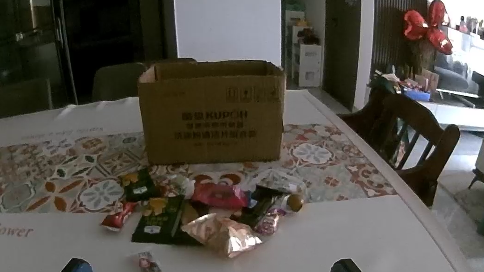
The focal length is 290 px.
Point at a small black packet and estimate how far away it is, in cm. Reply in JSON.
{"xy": [138, 184], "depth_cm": 42.4}
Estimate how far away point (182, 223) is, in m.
0.35
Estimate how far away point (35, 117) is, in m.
0.84
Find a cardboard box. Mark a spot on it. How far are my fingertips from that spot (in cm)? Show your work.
Where the fingertips would meet: pixel (214, 253), depth ≈ 12.9 cm
Cardboard box: pixel (200, 111), depth ≈ 44.2 cm
Ahead = object depth - fingertip depth = 44.2 - 12.9 = 31.3 cm
Right of the fingertips ≈ -1.8 cm
Down from the fingertips ≈ -13.6 cm
Total distance = sqrt(ahead^2 + right^2 + down^2) = sqrt(31.3^2 + (-1.8)^2 + (-13.6)^2) = 34.2 cm
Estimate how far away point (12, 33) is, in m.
1.46
